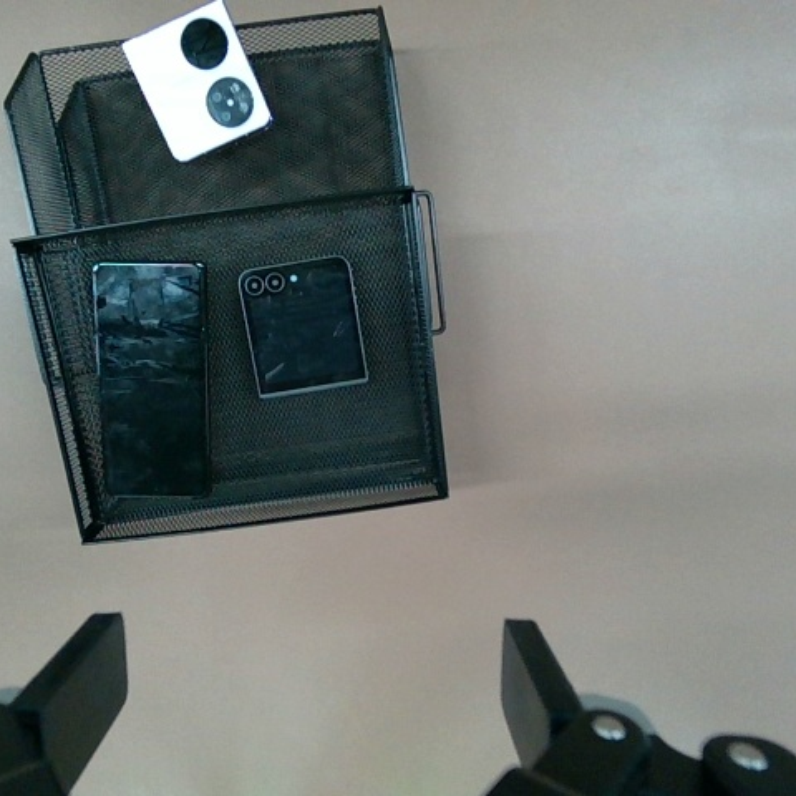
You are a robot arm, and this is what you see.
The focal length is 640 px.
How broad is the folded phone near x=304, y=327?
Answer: About 0.073 m, judging by the image.
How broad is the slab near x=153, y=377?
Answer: About 0.070 m, judging by the image.
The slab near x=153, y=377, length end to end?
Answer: 0.156 m end to end.
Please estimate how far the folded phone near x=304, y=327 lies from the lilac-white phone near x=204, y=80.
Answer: Straight line: 0.183 m.
